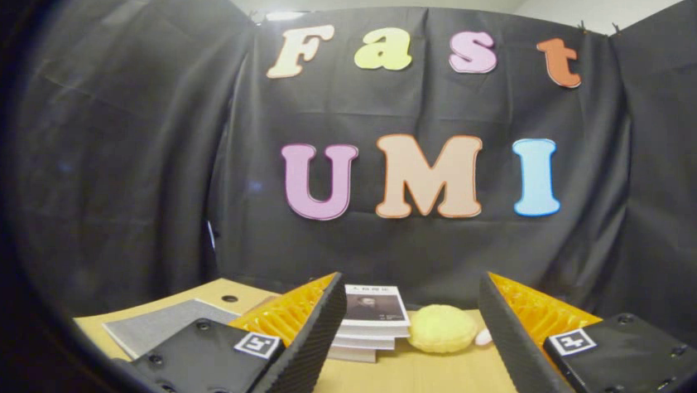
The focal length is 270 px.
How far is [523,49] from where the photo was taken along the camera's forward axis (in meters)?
0.81

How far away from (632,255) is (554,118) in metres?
0.73

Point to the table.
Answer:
[414,384]

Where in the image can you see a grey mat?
[161, 327]

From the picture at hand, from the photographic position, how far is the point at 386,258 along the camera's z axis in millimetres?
954

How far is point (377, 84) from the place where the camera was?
98.6 centimetres

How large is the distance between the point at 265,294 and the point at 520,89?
1.28 m

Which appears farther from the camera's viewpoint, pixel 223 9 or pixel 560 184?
pixel 223 9

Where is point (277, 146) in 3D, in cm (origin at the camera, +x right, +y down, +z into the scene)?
(-30.1, -22.7, 108.9)

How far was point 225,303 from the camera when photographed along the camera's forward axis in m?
0.73

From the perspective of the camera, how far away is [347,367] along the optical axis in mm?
482

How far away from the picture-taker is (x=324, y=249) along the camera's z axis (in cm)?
102.1

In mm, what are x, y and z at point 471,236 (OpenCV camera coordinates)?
(416, 169, 864)

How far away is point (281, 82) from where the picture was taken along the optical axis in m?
1.11

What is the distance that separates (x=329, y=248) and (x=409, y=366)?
1.984ft

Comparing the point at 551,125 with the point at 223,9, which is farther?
the point at 223,9

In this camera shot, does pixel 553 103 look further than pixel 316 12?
No

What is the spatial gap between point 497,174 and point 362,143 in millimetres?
509

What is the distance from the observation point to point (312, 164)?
1044mm
